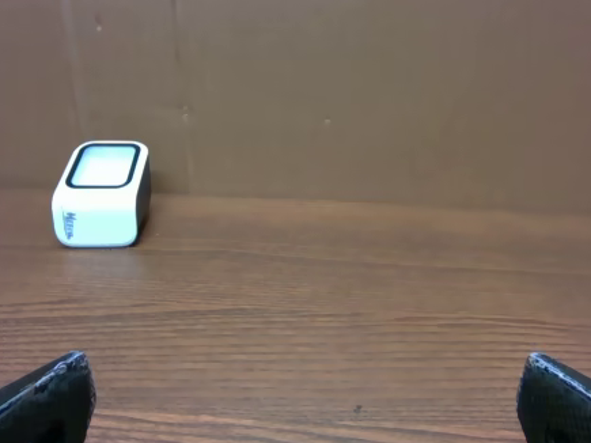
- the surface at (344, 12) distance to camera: 52.6 centimetres.
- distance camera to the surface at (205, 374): 33.2 centimetres.
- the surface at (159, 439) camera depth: 28.3 centimetres.
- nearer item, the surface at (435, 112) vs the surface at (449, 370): The surface at (449, 370).
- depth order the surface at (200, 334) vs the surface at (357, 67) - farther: The surface at (357, 67).
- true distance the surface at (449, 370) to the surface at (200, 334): 20.2 centimetres.
